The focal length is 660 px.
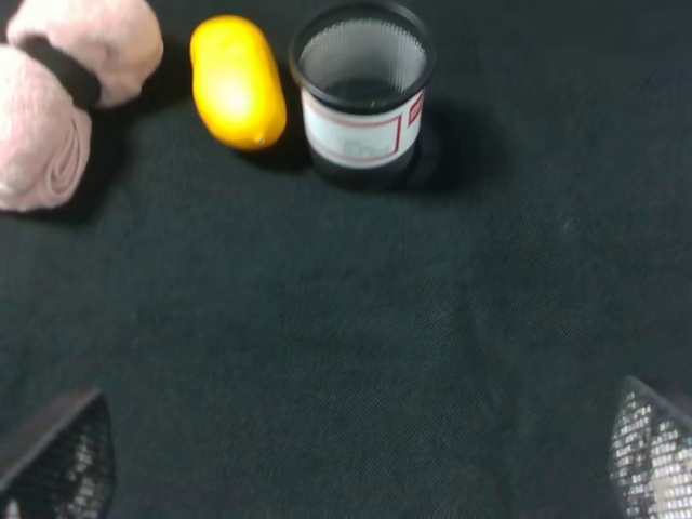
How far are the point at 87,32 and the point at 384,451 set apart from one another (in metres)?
0.34

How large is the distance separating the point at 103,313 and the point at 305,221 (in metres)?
0.14

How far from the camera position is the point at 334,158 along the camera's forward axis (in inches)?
17.35

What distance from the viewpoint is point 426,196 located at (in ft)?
1.51

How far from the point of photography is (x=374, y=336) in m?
0.41

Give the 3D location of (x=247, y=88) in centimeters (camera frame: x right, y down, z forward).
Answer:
(-6.8, -11.6, 44.3)

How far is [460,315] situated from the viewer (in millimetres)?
419

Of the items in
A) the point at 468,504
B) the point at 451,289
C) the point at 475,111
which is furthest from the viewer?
the point at 475,111

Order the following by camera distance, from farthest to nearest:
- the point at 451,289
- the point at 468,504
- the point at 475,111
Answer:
the point at 475,111 → the point at 451,289 → the point at 468,504

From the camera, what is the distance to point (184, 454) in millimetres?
381

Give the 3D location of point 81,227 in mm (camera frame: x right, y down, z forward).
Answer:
(-181, -23, 450)

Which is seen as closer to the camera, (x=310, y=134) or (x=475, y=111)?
(x=310, y=134)

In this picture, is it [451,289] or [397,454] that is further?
[451,289]

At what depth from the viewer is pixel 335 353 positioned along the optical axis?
0.41 m

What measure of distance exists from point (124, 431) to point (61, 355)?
0.07 m

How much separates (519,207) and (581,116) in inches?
3.77

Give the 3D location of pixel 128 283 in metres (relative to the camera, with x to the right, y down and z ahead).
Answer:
(-0.143, 0.015, 0.431)

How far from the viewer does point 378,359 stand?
0.41 m

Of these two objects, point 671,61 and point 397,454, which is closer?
point 397,454

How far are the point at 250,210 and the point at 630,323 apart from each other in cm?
25.9

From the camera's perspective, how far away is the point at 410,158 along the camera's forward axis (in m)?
0.47

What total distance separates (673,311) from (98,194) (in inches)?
15.31

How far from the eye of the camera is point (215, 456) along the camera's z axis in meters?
0.38
